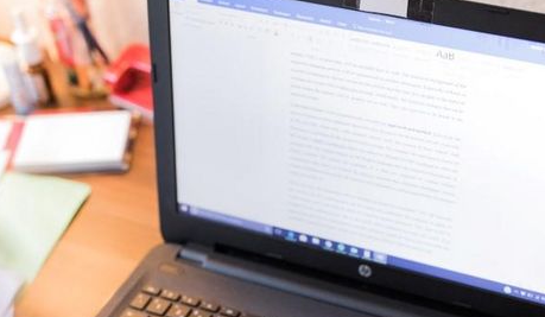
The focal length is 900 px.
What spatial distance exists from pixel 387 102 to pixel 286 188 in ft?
0.47

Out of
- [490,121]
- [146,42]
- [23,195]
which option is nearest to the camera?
[490,121]

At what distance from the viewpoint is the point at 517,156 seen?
776mm

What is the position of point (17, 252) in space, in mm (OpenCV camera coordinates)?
(-289, 106, 1012)

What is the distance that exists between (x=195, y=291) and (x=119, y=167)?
27 cm

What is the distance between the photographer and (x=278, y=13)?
81 centimetres

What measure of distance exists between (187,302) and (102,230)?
18cm

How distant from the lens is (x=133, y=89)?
123cm

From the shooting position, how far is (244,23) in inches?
32.6

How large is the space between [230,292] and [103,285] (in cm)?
15

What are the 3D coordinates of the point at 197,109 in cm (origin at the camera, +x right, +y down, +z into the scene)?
(-7, -5, 89)

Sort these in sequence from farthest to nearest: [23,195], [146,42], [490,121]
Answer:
[146,42] → [23,195] → [490,121]

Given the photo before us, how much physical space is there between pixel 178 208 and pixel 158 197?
0.03 metres

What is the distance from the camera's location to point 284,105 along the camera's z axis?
2.77ft

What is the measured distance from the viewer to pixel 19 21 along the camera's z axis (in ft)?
3.91

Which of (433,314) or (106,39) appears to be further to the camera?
(106,39)

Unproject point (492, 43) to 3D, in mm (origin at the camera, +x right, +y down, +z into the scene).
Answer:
(181, -95, 749)

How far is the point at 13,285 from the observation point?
0.97 meters

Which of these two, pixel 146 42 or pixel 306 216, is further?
pixel 146 42

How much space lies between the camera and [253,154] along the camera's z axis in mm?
883

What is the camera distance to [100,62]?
1.27 metres

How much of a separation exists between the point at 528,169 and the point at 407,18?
0.54 ft

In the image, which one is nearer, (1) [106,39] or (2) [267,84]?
(2) [267,84]
